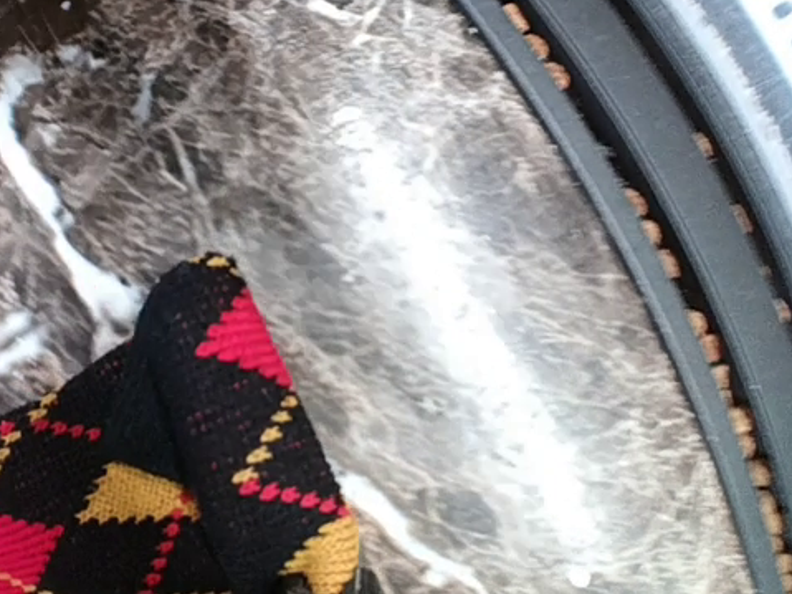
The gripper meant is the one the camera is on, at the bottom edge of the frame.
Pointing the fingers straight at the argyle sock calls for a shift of 0.039m left and 0.012m up.
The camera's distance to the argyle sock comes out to 0.088m.
